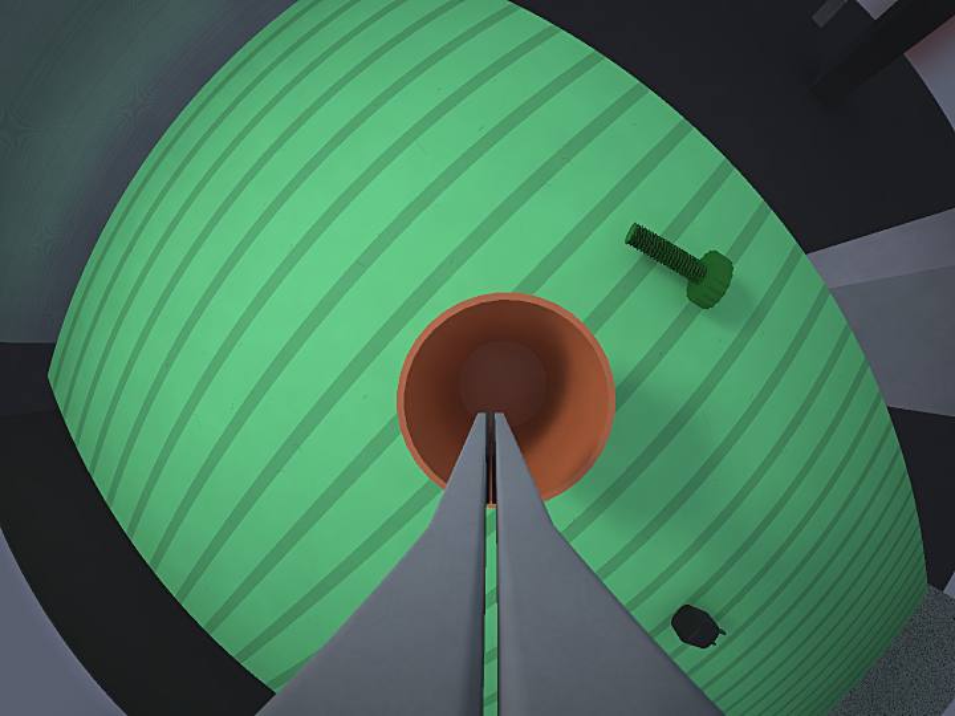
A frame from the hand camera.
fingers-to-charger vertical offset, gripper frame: Down: 199mm.
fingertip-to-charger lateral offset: Right: 162mm.
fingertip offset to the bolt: Right: 135mm, then up: 41mm, then forward: 113mm.
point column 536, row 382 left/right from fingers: Right: 30mm.
